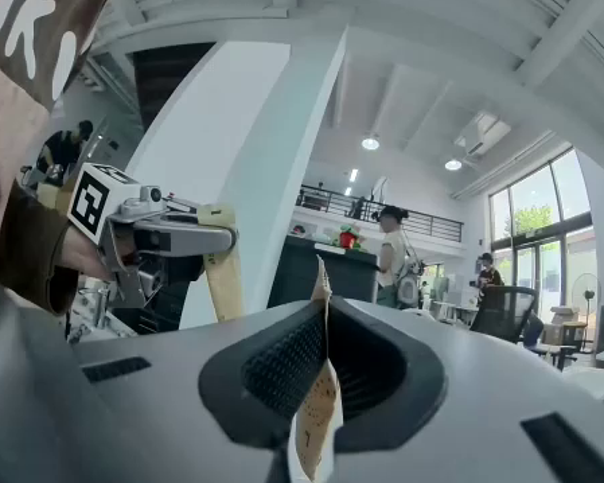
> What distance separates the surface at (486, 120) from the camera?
3.004 m
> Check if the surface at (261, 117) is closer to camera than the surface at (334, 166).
yes
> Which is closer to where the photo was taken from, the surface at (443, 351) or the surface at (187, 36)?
the surface at (443, 351)
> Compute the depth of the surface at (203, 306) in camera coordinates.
0.591 m
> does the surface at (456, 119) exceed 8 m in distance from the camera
no
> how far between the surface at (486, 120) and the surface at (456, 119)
1.001 m
